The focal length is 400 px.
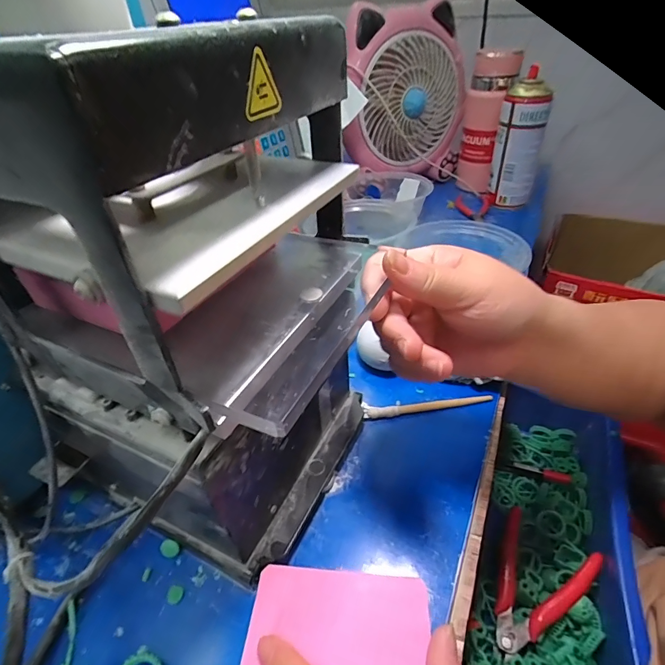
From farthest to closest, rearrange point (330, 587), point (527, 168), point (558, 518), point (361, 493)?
point (527, 168) → point (558, 518) → point (361, 493) → point (330, 587)

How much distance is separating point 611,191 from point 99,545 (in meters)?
1.104

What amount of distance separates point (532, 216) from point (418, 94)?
10.43 inches

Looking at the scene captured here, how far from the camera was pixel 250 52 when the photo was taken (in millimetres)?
130

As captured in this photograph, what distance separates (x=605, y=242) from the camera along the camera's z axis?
789 mm

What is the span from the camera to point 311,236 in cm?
25.5

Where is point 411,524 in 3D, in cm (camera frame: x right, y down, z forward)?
(5.2, 12.7, 26.5)

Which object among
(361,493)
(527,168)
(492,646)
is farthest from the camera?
(527,168)

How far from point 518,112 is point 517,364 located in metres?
0.478

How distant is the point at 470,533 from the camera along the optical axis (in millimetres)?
261

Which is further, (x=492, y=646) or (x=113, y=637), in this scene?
(x=492, y=646)

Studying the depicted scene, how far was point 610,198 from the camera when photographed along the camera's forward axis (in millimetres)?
910

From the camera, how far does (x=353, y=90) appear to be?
1.782 feet

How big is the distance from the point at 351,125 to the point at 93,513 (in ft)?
1.890

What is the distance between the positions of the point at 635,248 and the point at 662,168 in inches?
9.06

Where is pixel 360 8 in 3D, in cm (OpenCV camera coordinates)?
(3.9, -44.9, 55.5)

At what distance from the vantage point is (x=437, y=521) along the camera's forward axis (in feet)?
0.869

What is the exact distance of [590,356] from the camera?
247 mm

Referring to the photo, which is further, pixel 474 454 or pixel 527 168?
pixel 527 168

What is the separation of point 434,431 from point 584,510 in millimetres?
194

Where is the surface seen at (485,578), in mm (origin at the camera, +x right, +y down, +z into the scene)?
(136, 219, 356)

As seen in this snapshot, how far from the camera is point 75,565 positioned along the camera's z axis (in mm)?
256
